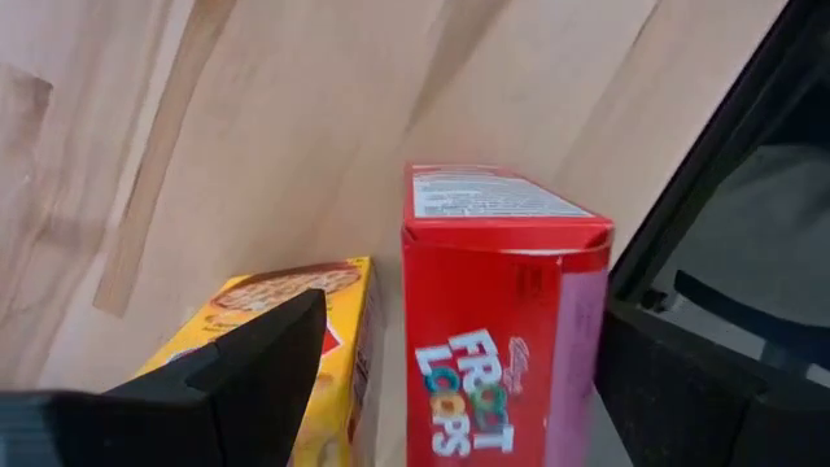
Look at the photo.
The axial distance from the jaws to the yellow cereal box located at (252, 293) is 7 cm.
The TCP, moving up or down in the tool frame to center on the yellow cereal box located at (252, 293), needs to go 3 cm down.
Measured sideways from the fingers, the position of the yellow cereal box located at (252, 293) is 8 cm left.
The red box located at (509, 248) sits 8 cm from the camera.
